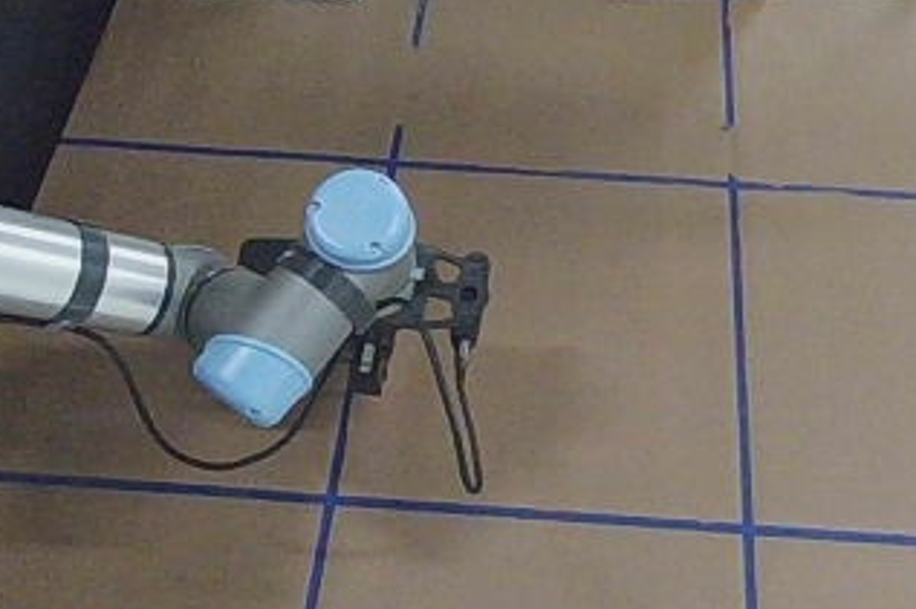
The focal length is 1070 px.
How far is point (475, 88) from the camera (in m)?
1.322
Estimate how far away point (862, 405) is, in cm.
107.9
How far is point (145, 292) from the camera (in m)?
0.803
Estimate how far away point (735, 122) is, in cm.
129.1
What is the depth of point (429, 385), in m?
1.091
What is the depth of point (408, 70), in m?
1.342
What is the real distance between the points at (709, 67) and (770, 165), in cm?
16.4
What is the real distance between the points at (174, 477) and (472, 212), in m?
0.420
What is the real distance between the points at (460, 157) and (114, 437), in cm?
48.1
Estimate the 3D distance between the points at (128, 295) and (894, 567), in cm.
71.5
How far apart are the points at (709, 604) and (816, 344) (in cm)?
29.6
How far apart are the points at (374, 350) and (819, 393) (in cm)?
45.8
